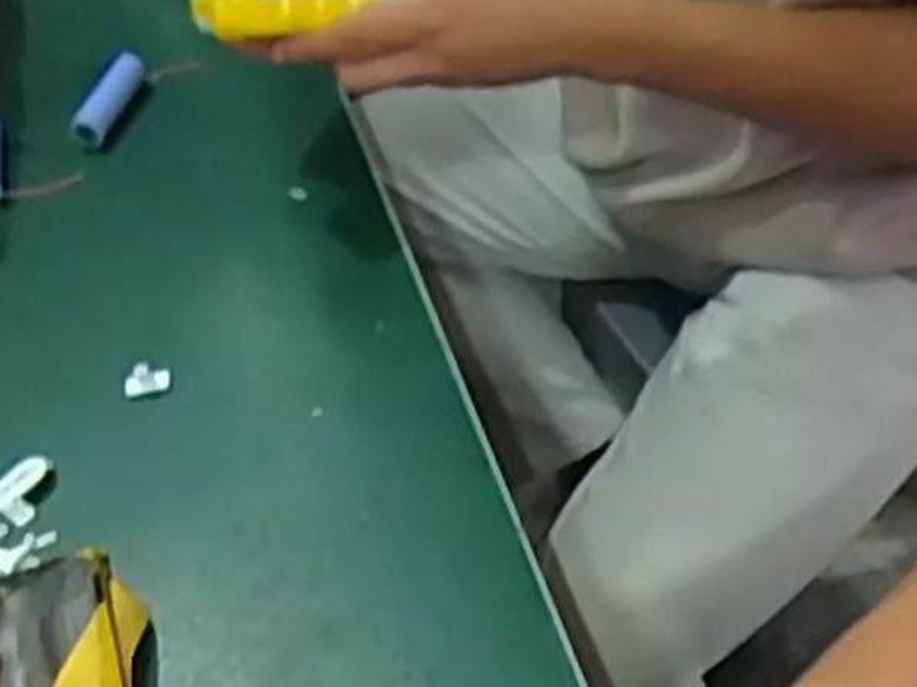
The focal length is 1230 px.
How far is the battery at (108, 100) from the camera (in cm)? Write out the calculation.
Edges: (138, 55), (81, 143)
True size ≈ 5.9 cm
Size in pixels = sqrt((138 - 81)^2 + (143 - 55)^2) = 105 px
Distance = focal length * true size / size in pixels = 1230 * 5.9 / 105 = 69.1 cm
